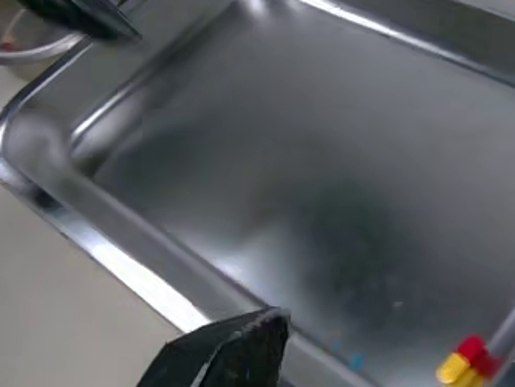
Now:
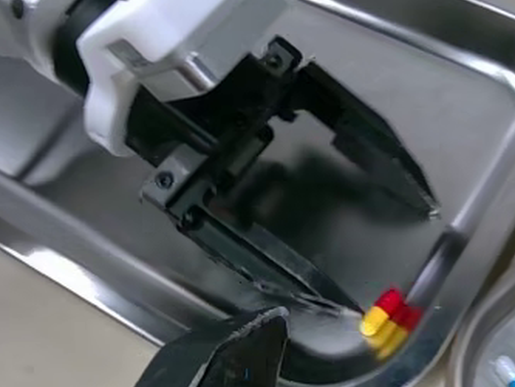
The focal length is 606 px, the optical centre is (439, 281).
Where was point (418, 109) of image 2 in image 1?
[514, 151]
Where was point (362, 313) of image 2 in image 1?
[441, 359]
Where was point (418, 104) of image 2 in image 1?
[514, 146]
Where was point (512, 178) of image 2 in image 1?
out of view
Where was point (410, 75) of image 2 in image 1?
[509, 116]
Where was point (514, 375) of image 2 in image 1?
out of view
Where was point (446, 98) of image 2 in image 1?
out of view
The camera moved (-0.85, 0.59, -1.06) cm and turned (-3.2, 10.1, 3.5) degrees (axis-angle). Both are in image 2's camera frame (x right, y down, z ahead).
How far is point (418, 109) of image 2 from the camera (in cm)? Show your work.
Match in image 1: (514, 151)
Lens distortion: small
Corrected for the turn = (514, 151) rotated by (3.2, -10.1, -3.5) degrees = (398, 115)
Parallax in x = 398 − 418 = -20 px
Pixels from centre = 398 − 439 = -41 px
Depth = (focal length × move right − pixels from centre × move ahead) / parallax = (606 × (-0.85) − (-41) × (-1.06)) / (-20) = (-515.1 − 43.46) / (-20) = -558.56 / (-20) = 27.9 cm
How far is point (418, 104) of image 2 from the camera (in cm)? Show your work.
Match in image 1: (514, 146)
Lens distortion: small
Corrected for the turn = (514, 146) rotated by (3.2, -10.1, -3.5) degrees = (398, 110)
Parallax in x = 398 − 418 = -20 px
Pixels from centre = 398 − 439 = -41 px
Depth = (focal length × move right − pixels from centre × move ahead) / parallax = (606 × (-0.85) − (-41) × (-1.06)) / (-20) = (-515.1 − 43.46) / (-20) = -558.56 / (-20) = 27.9 cm
